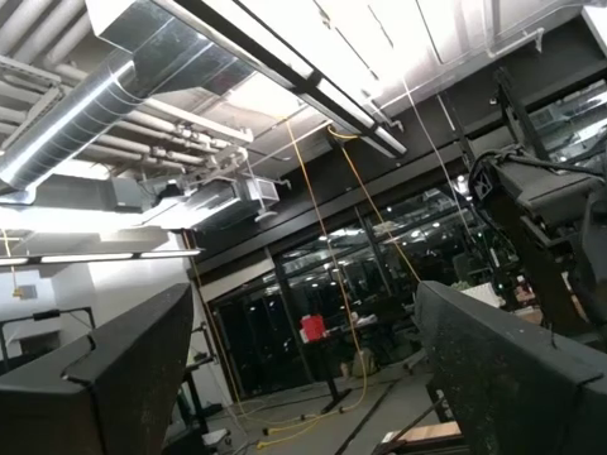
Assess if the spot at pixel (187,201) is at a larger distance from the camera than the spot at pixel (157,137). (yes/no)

Yes

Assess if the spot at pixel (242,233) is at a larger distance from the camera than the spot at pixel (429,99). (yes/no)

Yes

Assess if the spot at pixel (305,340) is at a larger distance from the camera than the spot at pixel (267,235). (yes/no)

No

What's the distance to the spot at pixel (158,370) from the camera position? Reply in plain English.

Looking through the camera, the spot at pixel (158,370) is about 0.08 m away.

